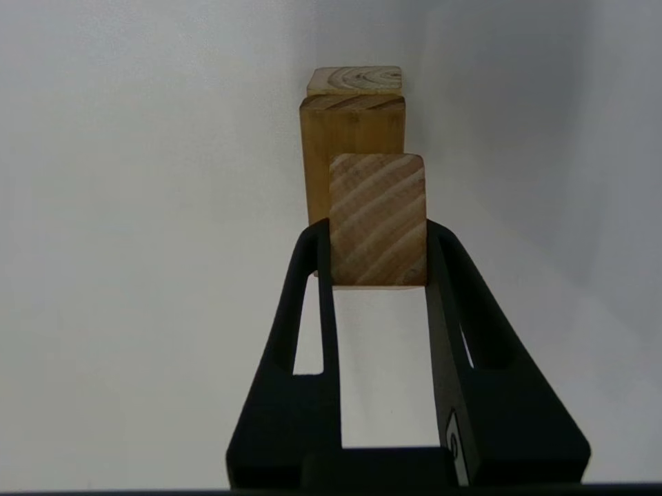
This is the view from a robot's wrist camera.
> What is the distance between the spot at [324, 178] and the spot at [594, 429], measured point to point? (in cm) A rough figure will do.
26 centimetres
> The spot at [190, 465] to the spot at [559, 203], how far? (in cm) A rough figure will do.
31 centimetres
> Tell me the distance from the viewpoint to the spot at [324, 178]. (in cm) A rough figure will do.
12 centimetres
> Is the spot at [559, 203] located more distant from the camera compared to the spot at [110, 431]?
nope
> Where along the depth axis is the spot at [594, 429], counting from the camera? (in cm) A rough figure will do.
27 centimetres
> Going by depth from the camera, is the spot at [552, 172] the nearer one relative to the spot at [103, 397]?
yep
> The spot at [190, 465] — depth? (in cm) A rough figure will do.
33 centimetres
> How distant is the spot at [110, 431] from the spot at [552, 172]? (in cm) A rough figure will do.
32 centimetres
